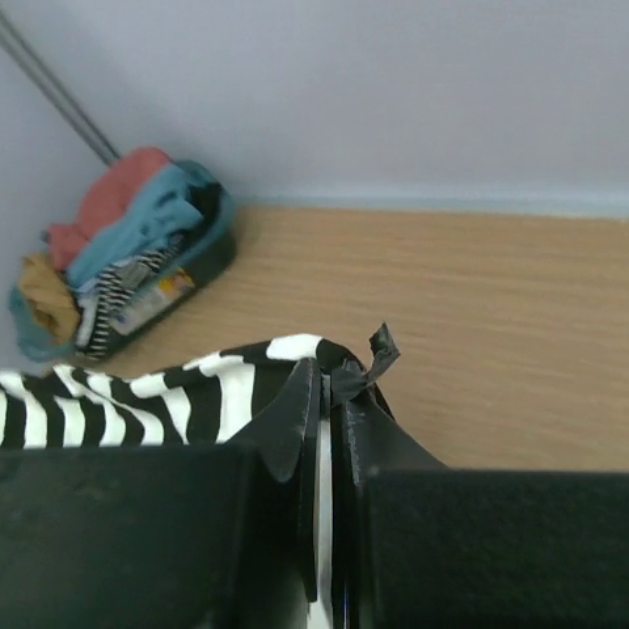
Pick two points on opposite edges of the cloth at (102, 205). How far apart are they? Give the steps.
True span: about 23.0 cm
Endpoints: (50, 256), (159, 150)
Span in the image = sqrt((159 - 50)^2 + (256 - 150)^2) = 152 px
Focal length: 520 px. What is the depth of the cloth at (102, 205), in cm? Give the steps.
Distance from the camera = focal length * true span / span in the image = 520 * 23.0 / 152 = 78.7 cm
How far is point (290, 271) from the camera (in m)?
0.727
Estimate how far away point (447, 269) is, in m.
0.636
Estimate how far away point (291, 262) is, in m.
0.736
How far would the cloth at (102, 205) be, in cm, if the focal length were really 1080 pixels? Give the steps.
Distance from the camera = focal length * true span / span in the image = 1080 * 23.0 / 152 = 163.4 cm
